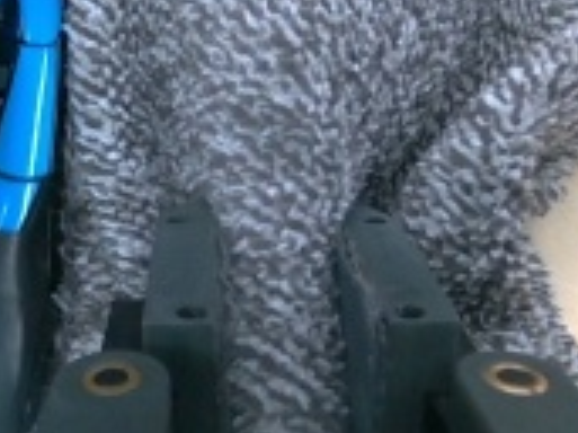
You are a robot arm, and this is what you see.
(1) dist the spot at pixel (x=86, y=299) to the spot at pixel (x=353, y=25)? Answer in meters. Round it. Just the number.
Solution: 0.05
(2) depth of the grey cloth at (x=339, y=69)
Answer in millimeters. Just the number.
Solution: 87
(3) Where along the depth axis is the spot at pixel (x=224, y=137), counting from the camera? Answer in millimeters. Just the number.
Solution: 84
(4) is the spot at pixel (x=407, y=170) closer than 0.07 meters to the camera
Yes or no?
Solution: No
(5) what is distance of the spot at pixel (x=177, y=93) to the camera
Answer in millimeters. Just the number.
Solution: 89
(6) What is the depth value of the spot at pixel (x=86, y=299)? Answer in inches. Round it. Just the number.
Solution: 3
